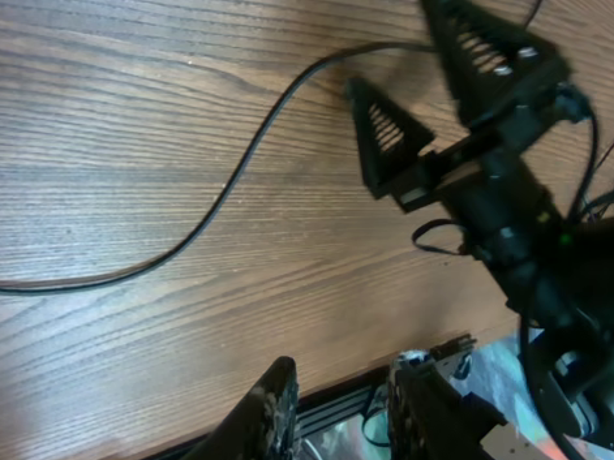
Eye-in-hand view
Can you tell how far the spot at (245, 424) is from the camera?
64 mm.
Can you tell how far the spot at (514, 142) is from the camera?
212 mm.
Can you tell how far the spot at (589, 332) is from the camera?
223 mm.
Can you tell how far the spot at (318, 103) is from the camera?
322 mm.
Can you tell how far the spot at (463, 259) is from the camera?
571 mm.
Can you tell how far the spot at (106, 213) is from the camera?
281 mm.
